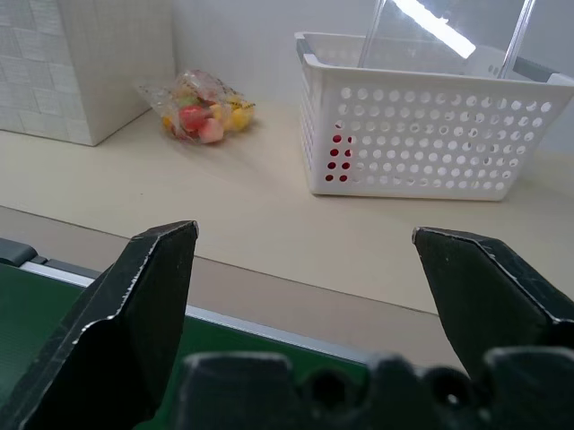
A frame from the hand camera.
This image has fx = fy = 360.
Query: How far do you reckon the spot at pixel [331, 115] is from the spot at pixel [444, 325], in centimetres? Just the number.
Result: 26
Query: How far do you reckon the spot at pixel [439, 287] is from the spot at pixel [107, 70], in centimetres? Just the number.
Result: 46
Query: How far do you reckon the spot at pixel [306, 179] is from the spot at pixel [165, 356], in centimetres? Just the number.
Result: 36
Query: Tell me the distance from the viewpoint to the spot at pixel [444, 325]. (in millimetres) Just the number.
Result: 89
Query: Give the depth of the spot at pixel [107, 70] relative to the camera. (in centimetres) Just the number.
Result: 43
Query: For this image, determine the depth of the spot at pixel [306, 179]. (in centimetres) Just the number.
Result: 42
